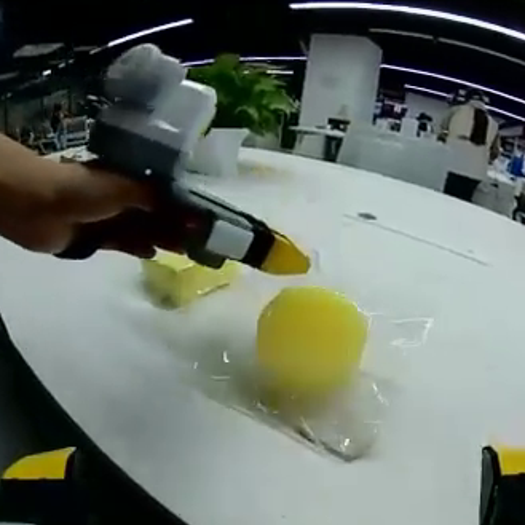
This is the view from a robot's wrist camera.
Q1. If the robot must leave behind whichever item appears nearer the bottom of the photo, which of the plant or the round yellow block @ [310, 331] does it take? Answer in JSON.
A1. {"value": "the plant"}

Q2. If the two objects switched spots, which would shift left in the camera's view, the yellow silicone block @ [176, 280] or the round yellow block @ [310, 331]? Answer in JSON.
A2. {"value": "the round yellow block"}

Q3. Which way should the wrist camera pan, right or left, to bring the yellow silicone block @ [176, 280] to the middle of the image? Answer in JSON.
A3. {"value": "left"}

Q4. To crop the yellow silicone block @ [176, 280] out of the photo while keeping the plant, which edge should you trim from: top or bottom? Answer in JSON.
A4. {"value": "bottom"}

